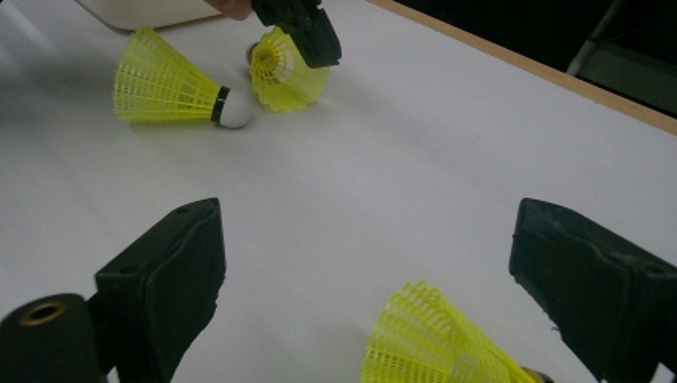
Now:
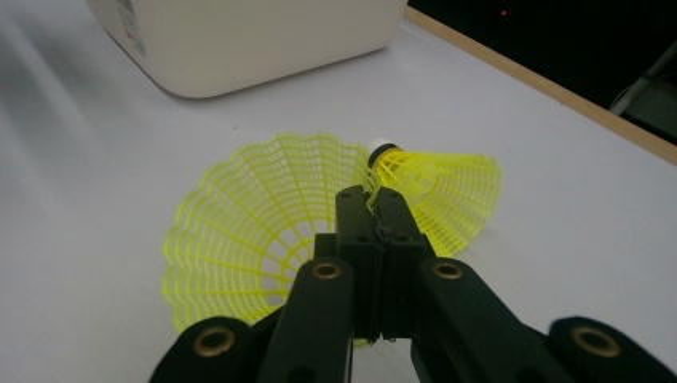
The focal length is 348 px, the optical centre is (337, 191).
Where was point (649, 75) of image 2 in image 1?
[593, 38]
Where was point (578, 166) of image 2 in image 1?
[429, 65]
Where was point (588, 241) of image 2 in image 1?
[413, 102]
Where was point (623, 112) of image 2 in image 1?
[576, 73]
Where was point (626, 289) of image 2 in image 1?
[429, 124]
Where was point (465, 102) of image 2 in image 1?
[350, 30]
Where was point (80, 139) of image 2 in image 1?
[46, 52]
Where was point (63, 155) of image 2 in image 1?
[33, 59]
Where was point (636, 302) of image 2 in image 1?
[433, 130]
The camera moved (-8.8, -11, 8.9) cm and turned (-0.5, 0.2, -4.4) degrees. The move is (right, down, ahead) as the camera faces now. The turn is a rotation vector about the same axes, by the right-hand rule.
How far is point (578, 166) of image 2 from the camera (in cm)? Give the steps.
In image 1: (429, 65)
Lens distortion: small
With the camera's turn undone = (429, 65) rotated by (0.5, -0.2, 4.4) degrees = (438, 69)
Disparity in x = 438 - 578 = -140 px
Pixels from centre = 438 - 337 = 101 px
Depth = (focal length * move right - pixels from centre * move ahead) / disparity = (348 * (-8.8) - 101 * 8.9) / (-140) = (-3062.4 - 898.9) / (-140) = -3961.3 / (-140) = 28.3 cm
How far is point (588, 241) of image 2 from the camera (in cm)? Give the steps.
In image 1: (413, 102)
Lens distortion: small
With the camera's turn undone = (413, 102) rotated by (0.5, -0.2, 4.4) degrees = (419, 105)
Disparity in x = 419 - 588 = -169 px
Pixels from centre = 419 - 337 = 82 px
Depth = (focal length * move right - pixels from centre * move ahead) / disparity = (348 * (-8.8) - 82 * 8.9) / (-169) = (-3062.4 - 729.8) / (-169) = -3792.2 / (-169) = 22.4 cm
